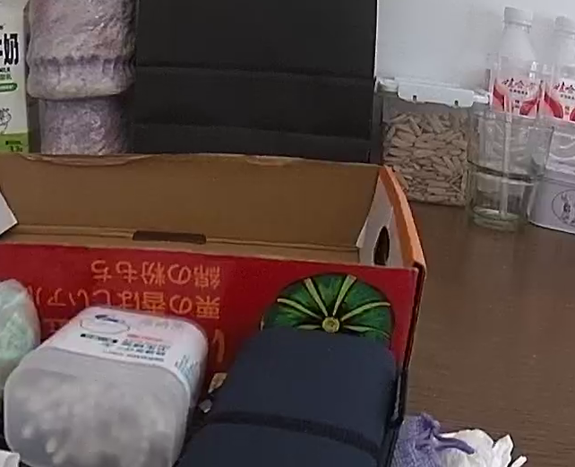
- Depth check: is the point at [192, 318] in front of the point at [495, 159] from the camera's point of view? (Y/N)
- Y
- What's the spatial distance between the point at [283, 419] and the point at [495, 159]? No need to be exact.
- 0.48 metres
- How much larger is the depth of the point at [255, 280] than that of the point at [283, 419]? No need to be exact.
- 0.07 metres
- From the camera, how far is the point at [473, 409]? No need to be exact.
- 0.31 metres
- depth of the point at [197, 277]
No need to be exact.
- 0.29 metres
